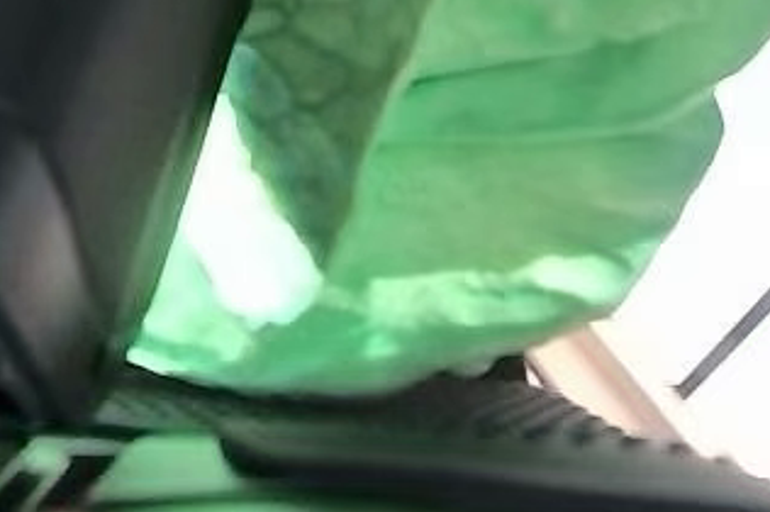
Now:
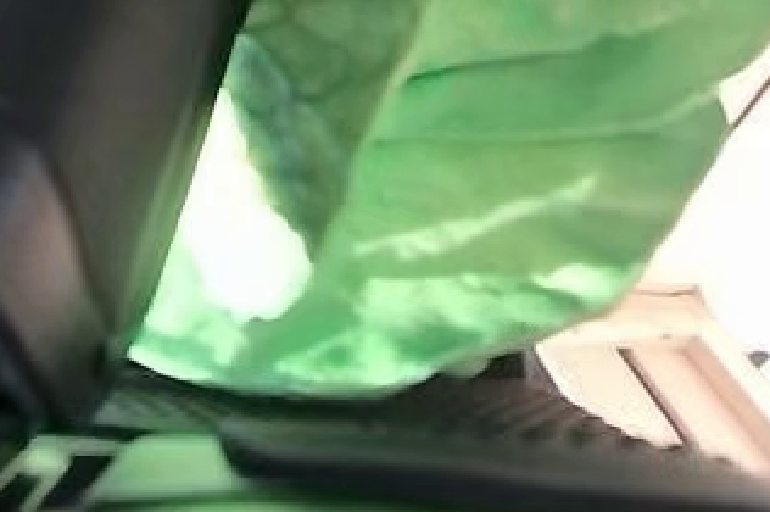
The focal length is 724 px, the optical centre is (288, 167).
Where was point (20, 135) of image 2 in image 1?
on the gripper
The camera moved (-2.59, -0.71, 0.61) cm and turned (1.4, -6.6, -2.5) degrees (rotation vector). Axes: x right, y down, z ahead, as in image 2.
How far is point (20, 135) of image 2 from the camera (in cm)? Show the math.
In image 1: it moves with the camera, so can't triangulate
Estimated depth ≈ 5.2 cm
